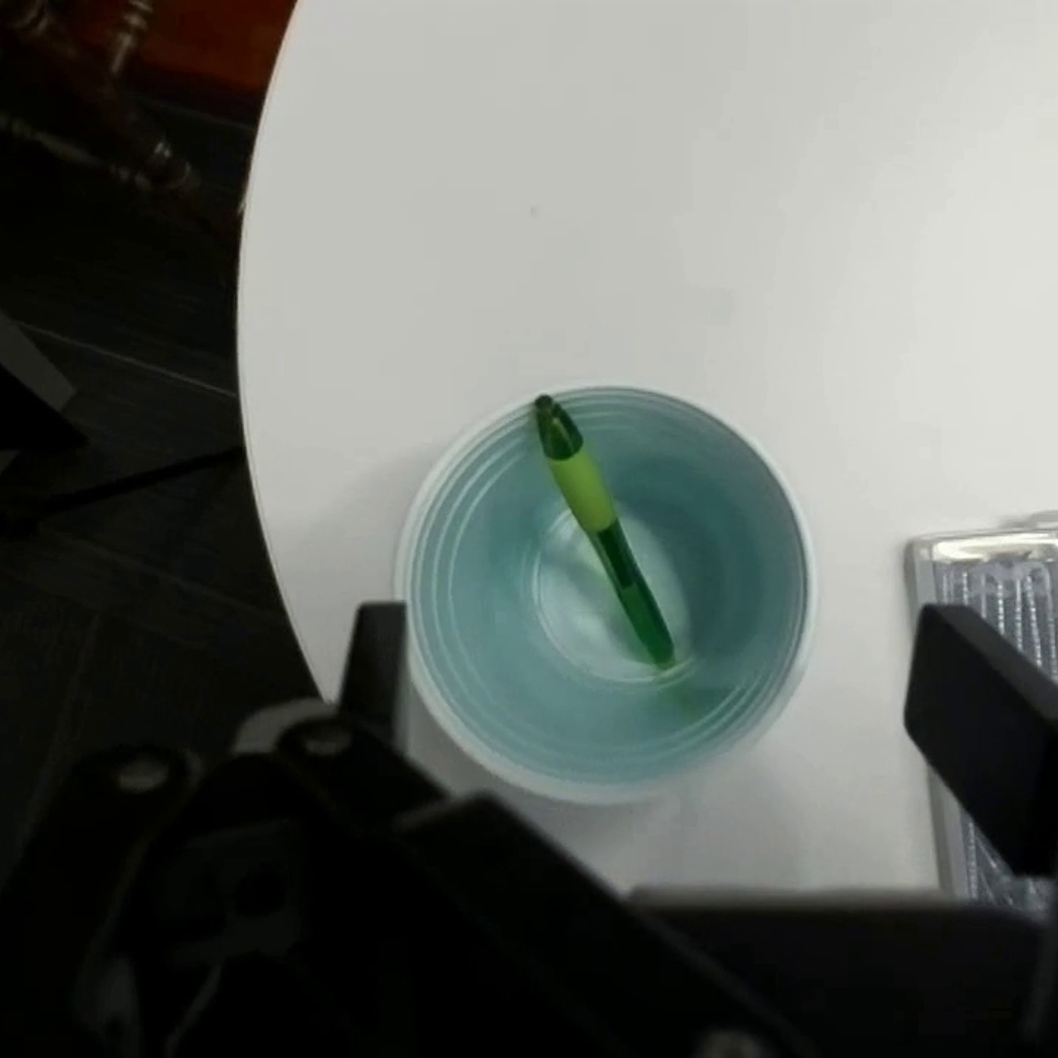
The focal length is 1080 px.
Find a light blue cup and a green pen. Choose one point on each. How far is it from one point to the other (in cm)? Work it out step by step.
Light blue cup: at (588, 725), depth ≈ 28.4 cm
Green pen: at (575, 472), depth ≈ 25.4 cm
Gap across the image ≈ 6.5 cm
Depth gap = 28.4 - 25.4 = 3.0 cm
Straight-line distance = sqrt(gap across the image^2 + depth gap^2) = sqrt(6.5^2 + 3.0^2) = 7.2 cm
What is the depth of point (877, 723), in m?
0.333
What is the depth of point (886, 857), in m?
0.329
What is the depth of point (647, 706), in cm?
30.7
